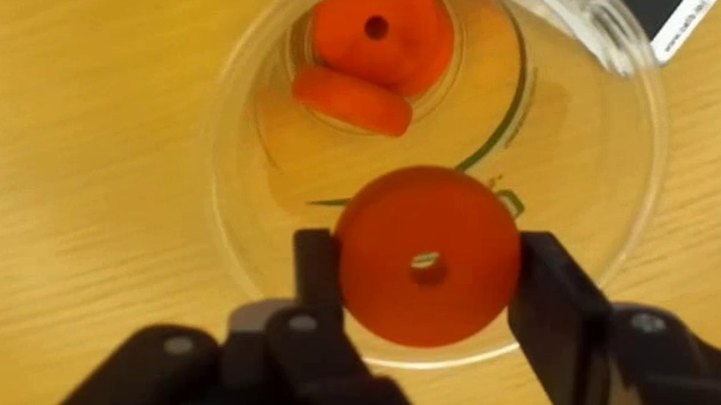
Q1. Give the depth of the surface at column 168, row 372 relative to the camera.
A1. Around 11.1 centimetres.

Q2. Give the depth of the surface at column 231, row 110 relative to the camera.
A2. Around 26.9 centimetres.

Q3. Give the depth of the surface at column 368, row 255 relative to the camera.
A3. Around 16.1 centimetres.

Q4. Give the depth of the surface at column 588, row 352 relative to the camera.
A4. Around 13.8 centimetres.

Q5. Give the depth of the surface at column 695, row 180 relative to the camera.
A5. Around 30.4 centimetres.

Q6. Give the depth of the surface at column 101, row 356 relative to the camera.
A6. Around 31.4 centimetres.

